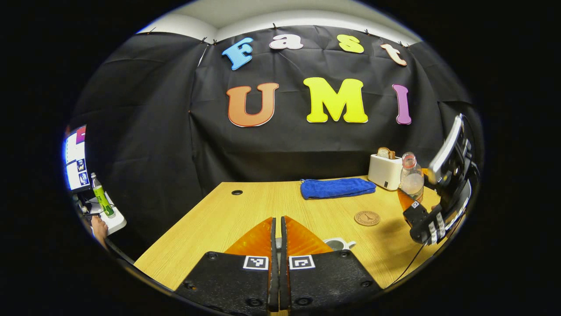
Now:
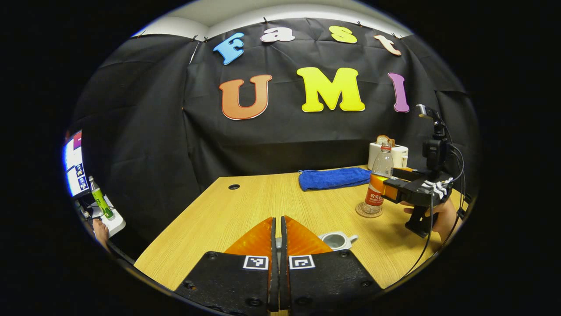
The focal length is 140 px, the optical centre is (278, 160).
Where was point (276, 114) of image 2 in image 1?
[281, 123]
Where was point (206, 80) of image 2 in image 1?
[214, 85]
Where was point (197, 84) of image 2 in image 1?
[204, 88]
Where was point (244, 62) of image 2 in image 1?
[252, 68]
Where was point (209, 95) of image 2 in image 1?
[216, 99]
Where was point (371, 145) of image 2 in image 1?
[372, 156]
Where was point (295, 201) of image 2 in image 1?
[297, 208]
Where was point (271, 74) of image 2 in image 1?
[278, 83]
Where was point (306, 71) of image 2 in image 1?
[312, 81]
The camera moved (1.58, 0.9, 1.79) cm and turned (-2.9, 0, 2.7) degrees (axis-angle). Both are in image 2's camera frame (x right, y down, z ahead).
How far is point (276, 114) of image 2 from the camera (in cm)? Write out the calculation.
In image 1: (281, 123)
Lens distortion: too large to triangulate
Depth by eye ≈ 65.7 cm
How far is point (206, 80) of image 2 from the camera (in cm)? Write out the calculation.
In image 1: (214, 85)
Lens distortion: too large to triangulate
Depth by eye ≈ 64.1 cm
